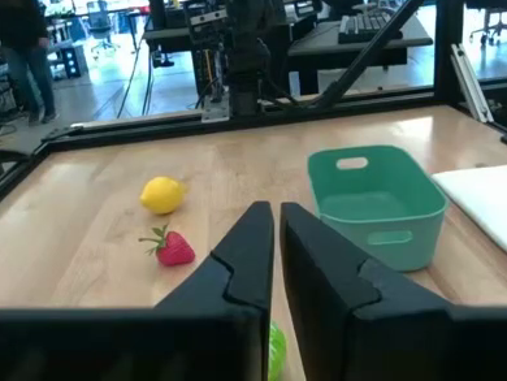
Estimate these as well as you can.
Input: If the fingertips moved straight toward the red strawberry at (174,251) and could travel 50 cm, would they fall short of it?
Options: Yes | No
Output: No
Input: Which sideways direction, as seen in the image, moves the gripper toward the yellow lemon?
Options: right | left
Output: left
